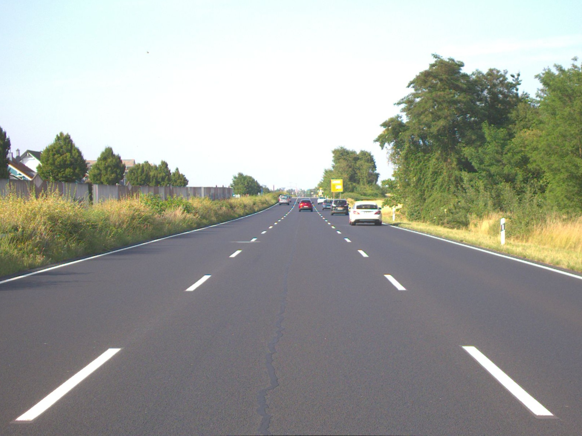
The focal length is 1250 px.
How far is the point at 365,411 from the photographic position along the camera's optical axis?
9.02m

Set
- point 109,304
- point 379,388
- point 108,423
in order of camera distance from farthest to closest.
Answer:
point 109,304, point 379,388, point 108,423

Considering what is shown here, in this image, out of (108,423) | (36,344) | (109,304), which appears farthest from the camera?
(109,304)

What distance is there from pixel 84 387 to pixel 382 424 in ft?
9.13

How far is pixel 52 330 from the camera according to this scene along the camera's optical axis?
14461mm

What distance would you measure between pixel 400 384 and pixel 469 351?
94.4 inches

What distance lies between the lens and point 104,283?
22102 millimetres

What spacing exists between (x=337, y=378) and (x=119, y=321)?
535 cm

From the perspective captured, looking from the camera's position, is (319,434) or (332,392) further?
(332,392)

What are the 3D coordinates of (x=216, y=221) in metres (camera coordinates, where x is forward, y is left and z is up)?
(74.94, 4.46, -0.23)

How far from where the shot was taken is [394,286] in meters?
21.5

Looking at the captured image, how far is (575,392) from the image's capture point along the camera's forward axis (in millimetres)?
9801

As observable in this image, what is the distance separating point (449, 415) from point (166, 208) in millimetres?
50065

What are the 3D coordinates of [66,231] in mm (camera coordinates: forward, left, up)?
(33298, 5972, -352)

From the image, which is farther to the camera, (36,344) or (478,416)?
(36,344)

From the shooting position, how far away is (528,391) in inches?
385

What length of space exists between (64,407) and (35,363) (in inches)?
102

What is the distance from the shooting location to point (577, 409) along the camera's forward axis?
8952mm

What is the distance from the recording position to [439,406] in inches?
362

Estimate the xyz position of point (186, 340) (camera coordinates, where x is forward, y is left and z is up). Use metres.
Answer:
(13.21, 1.11, -1.28)

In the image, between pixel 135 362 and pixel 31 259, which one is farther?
pixel 31 259

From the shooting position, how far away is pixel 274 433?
8.03 metres

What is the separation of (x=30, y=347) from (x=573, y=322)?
671cm
